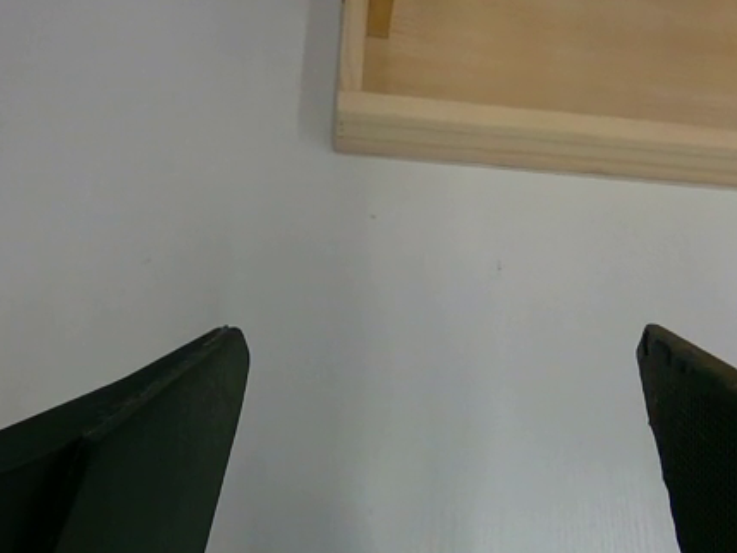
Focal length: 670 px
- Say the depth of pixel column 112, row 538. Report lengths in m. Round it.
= 0.10
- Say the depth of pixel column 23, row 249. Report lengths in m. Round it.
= 0.41
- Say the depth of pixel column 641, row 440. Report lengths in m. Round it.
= 0.39
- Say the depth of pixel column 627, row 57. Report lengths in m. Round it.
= 0.48
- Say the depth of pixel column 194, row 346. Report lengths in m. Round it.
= 0.14
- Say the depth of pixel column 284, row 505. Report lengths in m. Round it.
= 0.37
